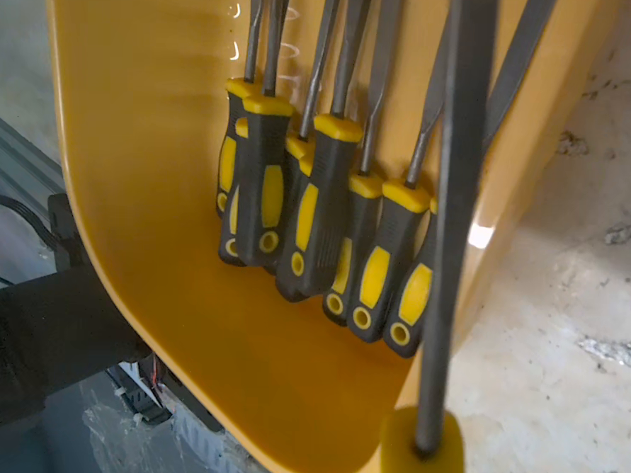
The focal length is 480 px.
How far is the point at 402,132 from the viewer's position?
0.161 meters

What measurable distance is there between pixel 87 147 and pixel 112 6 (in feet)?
0.150

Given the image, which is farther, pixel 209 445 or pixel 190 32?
pixel 209 445

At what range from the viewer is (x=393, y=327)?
0.168 m

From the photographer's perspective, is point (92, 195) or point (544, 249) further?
point (92, 195)

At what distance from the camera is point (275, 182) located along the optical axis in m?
0.189

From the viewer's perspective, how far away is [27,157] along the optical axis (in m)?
0.396

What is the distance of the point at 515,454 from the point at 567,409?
30 mm

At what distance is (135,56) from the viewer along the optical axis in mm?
183

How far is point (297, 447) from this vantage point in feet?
0.495

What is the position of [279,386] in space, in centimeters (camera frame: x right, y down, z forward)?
(-1.1, 5.0, 17.2)

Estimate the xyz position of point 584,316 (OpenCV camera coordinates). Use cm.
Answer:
(8.4, 2.3, 13.5)

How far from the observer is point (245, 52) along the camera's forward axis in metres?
0.200

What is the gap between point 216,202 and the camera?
22.2cm

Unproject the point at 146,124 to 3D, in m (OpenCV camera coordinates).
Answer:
(-0.061, -0.039, 0.196)

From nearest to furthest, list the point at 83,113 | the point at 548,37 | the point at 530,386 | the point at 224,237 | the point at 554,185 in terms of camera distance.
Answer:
the point at 548,37
the point at 554,185
the point at 530,386
the point at 83,113
the point at 224,237

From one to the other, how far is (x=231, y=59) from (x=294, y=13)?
0.036 meters

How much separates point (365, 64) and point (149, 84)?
8.1cm

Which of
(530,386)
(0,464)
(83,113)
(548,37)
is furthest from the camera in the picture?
(0,464)

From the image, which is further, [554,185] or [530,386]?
[530,386]

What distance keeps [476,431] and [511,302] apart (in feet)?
0.180

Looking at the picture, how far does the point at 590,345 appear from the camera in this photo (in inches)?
5.35

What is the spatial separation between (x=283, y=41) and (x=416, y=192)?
7.6cm
